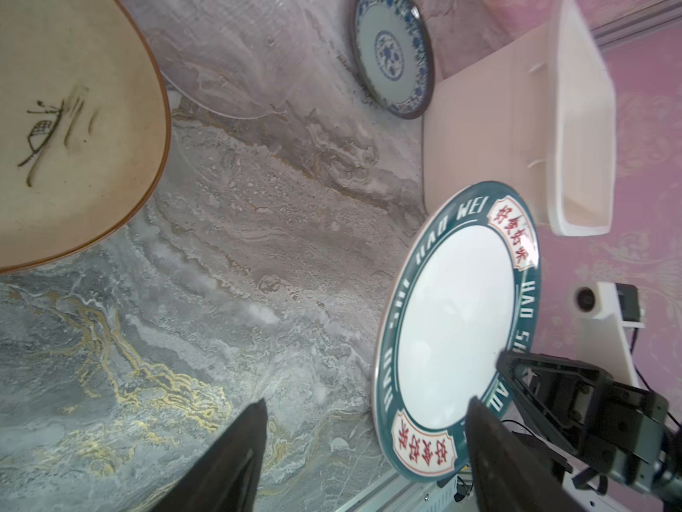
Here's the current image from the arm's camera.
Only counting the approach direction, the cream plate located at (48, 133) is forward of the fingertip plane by 12.5 cm.
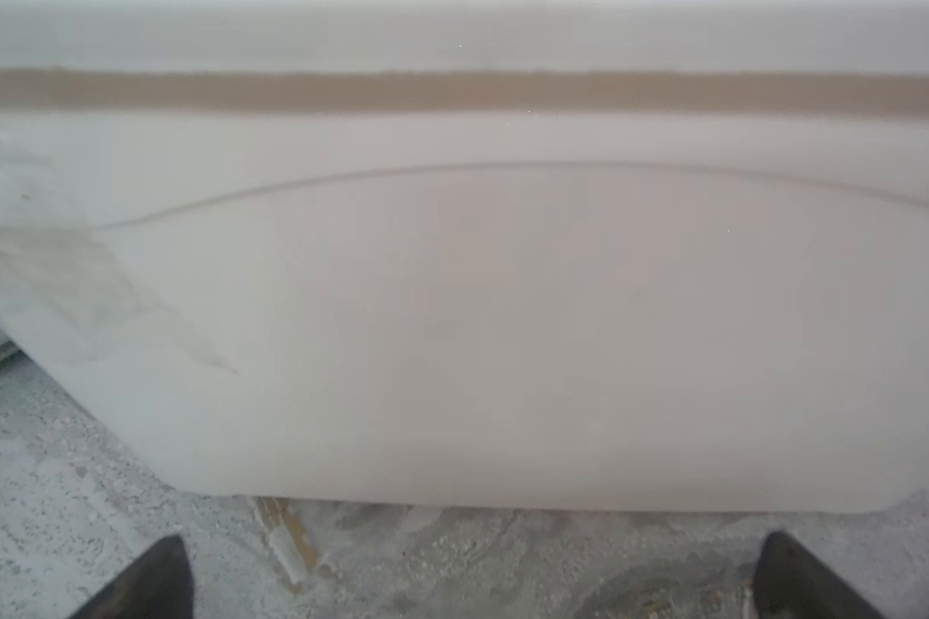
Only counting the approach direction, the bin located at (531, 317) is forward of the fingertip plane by 3.1 cm.
